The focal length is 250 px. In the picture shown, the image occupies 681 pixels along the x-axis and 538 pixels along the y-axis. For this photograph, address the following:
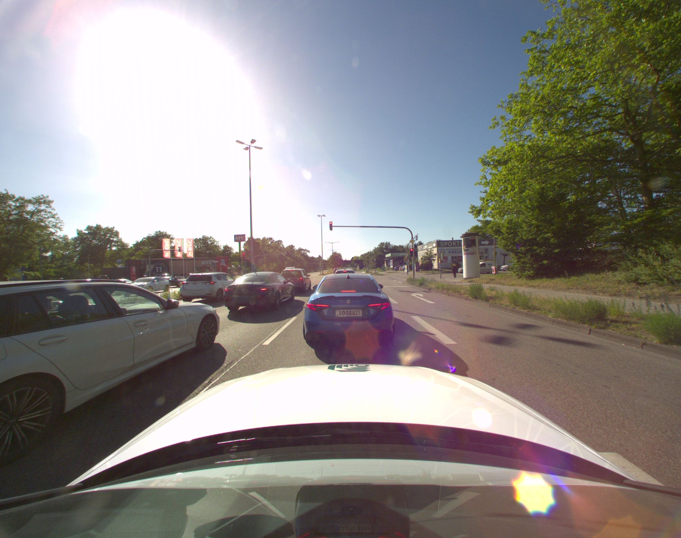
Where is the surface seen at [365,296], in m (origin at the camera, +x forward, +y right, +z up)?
(4.69, 0.37, -0.53)

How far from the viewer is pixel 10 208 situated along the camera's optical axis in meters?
19.1

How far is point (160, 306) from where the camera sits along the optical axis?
12.9 ft

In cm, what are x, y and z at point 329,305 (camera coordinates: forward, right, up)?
(481, -30, -71)

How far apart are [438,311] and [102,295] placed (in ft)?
28.5

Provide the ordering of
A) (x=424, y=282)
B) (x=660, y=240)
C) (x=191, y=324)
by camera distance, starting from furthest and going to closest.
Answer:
1. (x=424, y=282)
2. (x=660, y=240)
3. (x=191, y=324)

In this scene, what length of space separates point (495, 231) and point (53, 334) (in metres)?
20.0

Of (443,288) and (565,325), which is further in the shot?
(443,288)

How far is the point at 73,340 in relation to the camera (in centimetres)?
256

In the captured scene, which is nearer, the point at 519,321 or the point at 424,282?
the point at 519,321

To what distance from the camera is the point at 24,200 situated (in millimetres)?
20598

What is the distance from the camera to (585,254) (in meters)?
14.6

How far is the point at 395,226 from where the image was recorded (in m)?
24.7

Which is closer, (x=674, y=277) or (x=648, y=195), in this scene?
(x=674, y=277)

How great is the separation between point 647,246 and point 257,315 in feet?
49.0

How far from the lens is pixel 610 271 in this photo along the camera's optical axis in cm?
1107

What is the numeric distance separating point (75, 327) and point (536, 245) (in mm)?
19086

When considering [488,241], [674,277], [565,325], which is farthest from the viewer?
[488,241]

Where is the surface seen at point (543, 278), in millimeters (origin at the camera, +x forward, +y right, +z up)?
(14050, 10946, -605)

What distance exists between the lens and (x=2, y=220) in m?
18.9

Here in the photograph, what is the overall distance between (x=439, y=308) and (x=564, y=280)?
7726mm

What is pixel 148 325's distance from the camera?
3.49 metres

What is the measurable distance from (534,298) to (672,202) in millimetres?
6876
